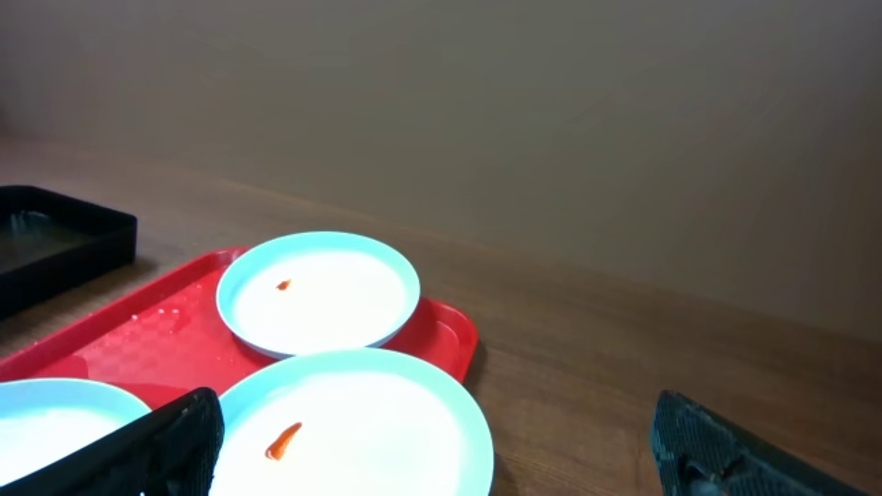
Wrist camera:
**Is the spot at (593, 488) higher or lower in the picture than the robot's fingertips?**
The spot at (593, 488) is lower in the picture.

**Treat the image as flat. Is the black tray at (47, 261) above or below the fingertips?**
The black tray at (47, 261) appears above the fingertips in the image.

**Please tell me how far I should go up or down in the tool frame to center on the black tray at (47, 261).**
It's 9.8 centimetres down.

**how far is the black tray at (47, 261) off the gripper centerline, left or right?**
Something like 33.6 centimetres left.

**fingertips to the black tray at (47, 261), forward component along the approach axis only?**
Estimated 26.5 centimetres.

